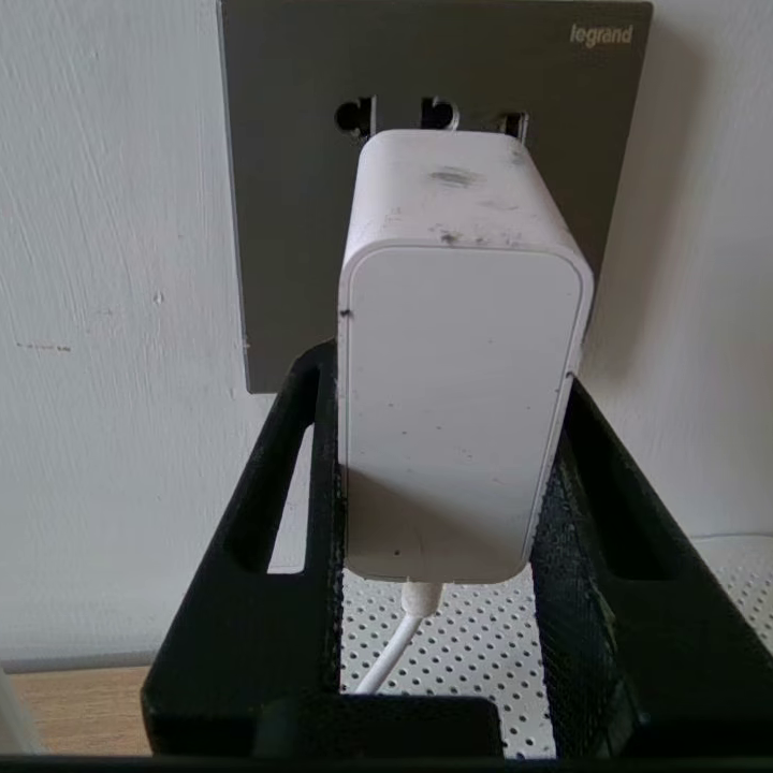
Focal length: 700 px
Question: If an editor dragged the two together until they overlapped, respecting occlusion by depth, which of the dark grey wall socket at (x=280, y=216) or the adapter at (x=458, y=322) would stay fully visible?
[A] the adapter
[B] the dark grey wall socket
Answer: A

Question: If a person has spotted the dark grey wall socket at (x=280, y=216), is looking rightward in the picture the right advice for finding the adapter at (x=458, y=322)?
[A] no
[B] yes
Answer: B

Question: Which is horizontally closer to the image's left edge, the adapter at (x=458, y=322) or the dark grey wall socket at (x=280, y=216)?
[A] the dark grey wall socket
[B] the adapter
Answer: A

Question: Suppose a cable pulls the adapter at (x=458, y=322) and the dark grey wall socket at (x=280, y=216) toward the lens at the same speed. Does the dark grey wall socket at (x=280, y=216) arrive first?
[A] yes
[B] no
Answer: B

